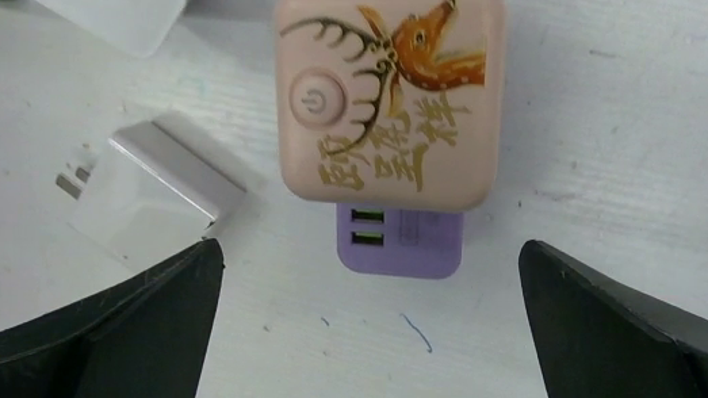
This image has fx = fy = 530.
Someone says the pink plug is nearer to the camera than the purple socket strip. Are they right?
Yes.
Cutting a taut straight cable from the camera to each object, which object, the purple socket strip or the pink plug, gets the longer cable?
The purple socket strip.
